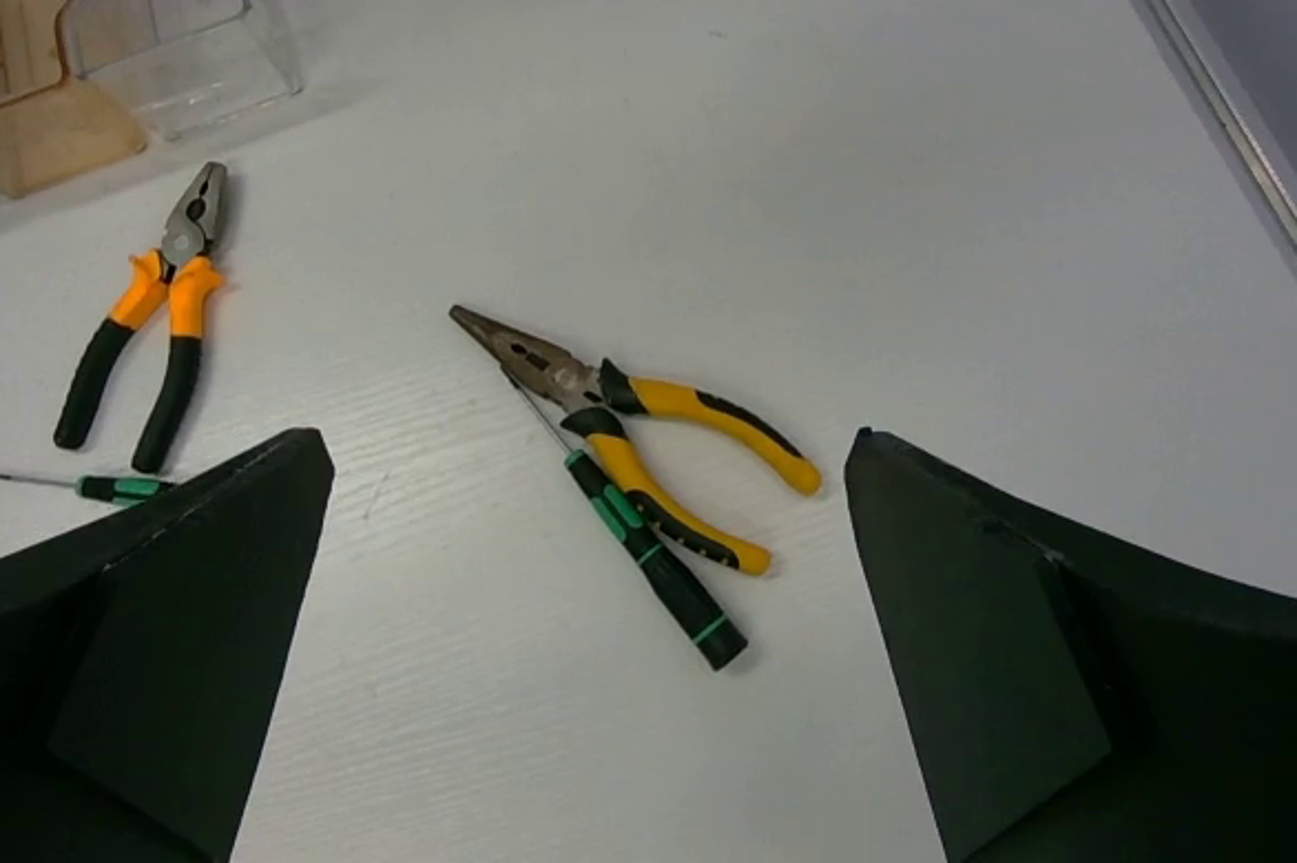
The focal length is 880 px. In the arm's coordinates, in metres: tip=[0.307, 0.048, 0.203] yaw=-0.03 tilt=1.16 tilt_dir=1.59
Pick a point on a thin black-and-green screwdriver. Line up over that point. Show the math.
Thin black-and-green screwdriver: pixel (673, 585)
Where the gripper would land: (647, 531)
Error right in the picture: about 0.010 m
Error up in the picture: about -0.020 m
Picture right, in the arm's axes = (cos(yaw), sin(yaw)) = (cos(-0.03), sin(-0.03)) = (1.000, -0.030)
Picture up, in the arm's axes = (-sin(yaw), cos(yaw)) = (0.030, 1.000)
Move = error right * picture right + error up * picture up = 0.010 * (1.000, -0.030) + (-0.020) * (0.030, 1.000) = (0.009, -0.020) m
New position = tip + move = (0.307, 0.048) + (0.009, -0.020) = (0.316, 0.028) m
Length of the move = sqrt(0.009^2 + (-0.020)^2) = 0.022 m
Lined up already (within 0.02 m)? 0.022 >= 0.02, so no
